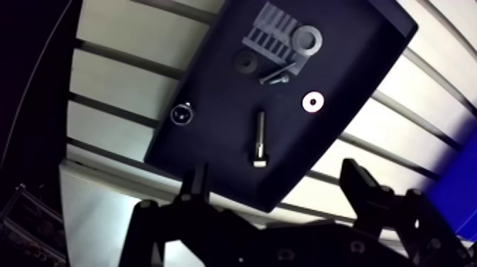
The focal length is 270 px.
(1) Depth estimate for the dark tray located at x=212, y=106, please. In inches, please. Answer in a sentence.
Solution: The dark tray located at x=212, y=106 appears at a camera distance of 8 inches.
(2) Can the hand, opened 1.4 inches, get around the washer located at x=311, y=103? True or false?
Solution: true
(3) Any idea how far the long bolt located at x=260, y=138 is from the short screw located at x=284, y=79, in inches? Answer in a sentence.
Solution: A straight line from the long bolt located at x=260, y=138 to the short screw located at x=284, y=79 would be 2 inches long.
